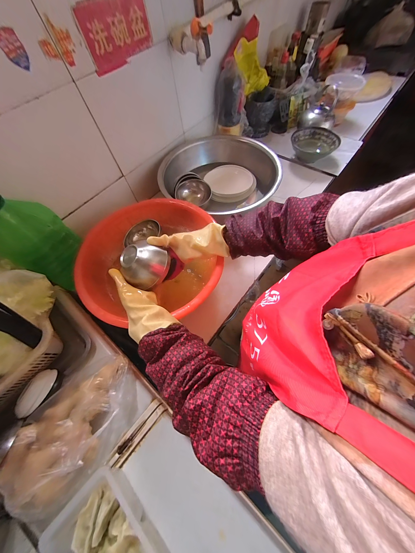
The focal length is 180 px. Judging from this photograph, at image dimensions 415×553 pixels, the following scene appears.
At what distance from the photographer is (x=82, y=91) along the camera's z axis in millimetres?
468

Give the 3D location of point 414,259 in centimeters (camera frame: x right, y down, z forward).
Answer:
(18.7, -1.5, 16.4)

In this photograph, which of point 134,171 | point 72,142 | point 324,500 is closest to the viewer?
point 324,500

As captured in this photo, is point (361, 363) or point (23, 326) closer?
point (361, 363)

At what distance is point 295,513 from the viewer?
0.461 ft

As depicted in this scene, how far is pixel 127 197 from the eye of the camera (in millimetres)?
722

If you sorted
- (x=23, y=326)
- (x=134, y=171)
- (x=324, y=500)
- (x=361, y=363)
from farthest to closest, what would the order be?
(x=134, y=171), (x=23, y=326), (x=361, y=363), (x=324, y=500)

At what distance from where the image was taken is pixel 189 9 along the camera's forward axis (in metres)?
0.53

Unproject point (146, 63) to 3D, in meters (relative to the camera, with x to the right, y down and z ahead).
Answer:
(-0.180, -0.623, 0.530)

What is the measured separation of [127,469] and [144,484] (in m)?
0.04

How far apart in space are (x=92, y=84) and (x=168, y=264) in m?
0.51

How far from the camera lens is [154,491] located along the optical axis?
346mm

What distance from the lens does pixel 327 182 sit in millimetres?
766

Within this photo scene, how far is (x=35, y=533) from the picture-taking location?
30.6 centimetres

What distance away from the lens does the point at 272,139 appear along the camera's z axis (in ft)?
2.94

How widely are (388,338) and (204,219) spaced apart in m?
0.53

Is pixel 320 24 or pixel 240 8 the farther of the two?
pixel 320 24

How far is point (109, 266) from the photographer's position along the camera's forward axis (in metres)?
0.60

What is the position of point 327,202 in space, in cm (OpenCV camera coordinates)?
(20.0, -12.2, 30.1)

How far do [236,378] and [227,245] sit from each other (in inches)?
11.22

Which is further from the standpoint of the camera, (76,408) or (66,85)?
(66,85)

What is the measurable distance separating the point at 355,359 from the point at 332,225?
0.19m

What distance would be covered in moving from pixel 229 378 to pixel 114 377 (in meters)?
0.30
